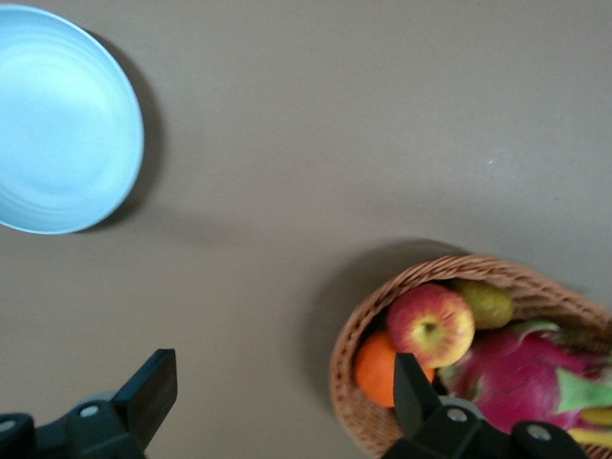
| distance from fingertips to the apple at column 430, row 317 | 7 in |
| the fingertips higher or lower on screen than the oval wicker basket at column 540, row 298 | lower |
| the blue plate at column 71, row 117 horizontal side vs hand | left |
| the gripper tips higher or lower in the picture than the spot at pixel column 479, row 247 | lower |
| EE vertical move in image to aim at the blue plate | up |
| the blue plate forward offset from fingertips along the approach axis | 8 in |
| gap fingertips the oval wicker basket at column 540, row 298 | 12 in |
